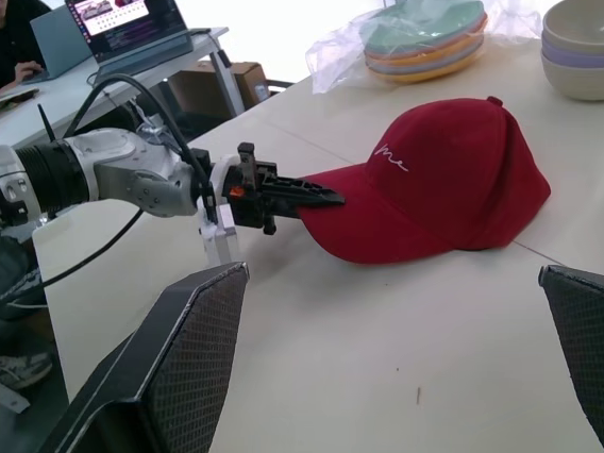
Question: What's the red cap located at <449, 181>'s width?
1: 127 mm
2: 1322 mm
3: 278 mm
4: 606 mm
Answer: 1

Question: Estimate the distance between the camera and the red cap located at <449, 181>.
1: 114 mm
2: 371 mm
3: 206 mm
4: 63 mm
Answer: 2

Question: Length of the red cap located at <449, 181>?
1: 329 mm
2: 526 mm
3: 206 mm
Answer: 3

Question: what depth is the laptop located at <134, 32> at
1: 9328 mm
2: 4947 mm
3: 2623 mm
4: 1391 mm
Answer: 4

